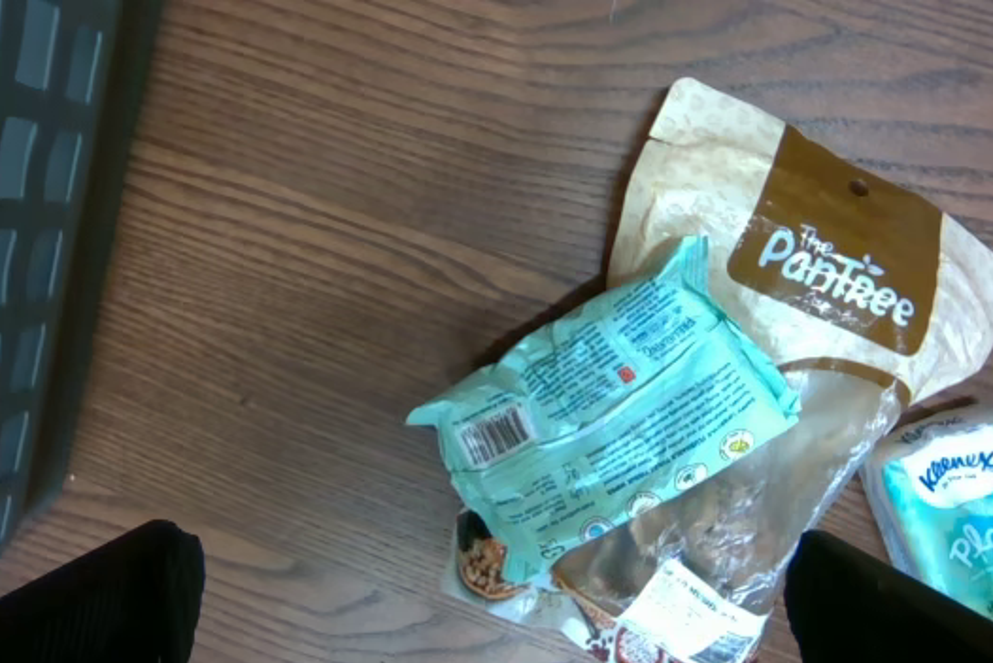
<question>If every pixel's y were replaced by height minus y, which side would the brown PanTree pouch land on, right or left?</question>
<answer>Right</answer>
<question>Sliding the brown PanTree pouch toward the teal packet at (633, 395)? Push it left or right, as the camera sees it?</question>
<answer>Left</answer>
